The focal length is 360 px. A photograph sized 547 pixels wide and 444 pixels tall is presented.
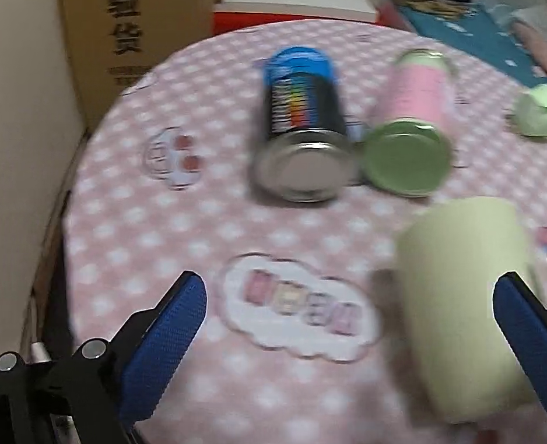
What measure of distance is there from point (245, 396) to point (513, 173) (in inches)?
11.91

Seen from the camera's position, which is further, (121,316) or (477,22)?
(477,22)

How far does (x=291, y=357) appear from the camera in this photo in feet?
0.622

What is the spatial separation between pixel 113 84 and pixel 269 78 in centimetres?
101.4

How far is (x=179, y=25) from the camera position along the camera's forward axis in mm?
909

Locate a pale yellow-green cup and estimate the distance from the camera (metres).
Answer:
(463,309), 0.146 metres

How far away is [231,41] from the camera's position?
0.393m

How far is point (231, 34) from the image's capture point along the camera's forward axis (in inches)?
15.98

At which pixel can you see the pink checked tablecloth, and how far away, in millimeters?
[171, 238], 230 millimeters

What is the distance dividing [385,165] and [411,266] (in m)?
0.097

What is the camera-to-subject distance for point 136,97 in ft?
1.044

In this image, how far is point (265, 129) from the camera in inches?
8.89

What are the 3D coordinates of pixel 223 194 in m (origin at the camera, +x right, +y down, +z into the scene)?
(-0.036, -0.019, 0.256)

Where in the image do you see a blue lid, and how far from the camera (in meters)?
(300, 60), 0.253 meters

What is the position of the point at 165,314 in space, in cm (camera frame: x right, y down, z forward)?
(-3.1, 2.6, 9.7)

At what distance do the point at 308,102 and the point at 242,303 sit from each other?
13.0 cm

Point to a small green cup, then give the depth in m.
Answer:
[542, 111], 0.287 m

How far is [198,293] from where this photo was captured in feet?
0.387

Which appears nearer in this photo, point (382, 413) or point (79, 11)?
point (382, 413)

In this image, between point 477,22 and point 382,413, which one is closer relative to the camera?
point 382,413

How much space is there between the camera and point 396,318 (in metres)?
0.205
